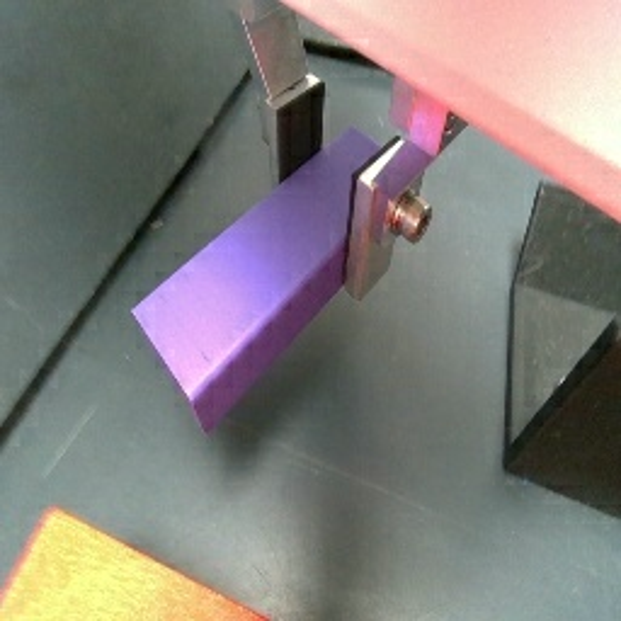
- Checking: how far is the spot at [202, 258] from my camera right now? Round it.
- 5 in
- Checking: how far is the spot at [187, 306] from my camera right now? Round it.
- 4 in
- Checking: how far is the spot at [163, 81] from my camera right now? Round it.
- 10 in
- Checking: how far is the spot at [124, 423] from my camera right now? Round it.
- 7 in
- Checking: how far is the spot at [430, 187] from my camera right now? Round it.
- 10 in
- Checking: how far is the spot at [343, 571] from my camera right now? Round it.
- 6 in
